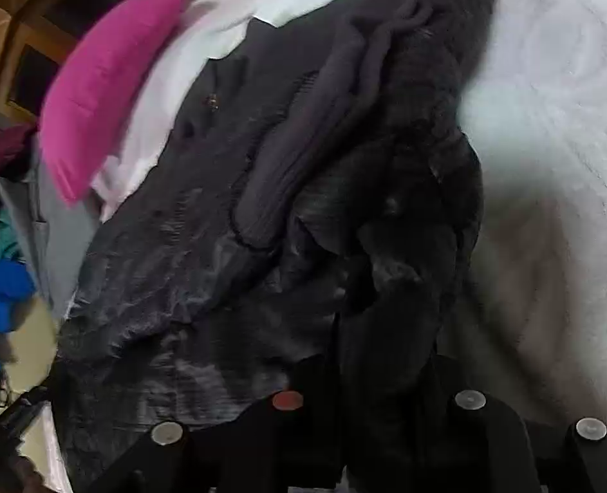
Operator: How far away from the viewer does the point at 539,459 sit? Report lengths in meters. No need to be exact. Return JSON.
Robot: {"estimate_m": 0.06}
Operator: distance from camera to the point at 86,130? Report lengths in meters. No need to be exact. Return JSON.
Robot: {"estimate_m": 0.56}
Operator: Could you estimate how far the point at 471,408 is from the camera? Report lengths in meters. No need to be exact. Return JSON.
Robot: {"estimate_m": 0.07}
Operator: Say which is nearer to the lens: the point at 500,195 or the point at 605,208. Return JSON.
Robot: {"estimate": "point at 605,208"}
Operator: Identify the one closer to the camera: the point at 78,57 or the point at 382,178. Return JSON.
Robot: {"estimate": "point at 382,178"}
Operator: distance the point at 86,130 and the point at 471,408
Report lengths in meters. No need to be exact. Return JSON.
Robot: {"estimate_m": 0.66}
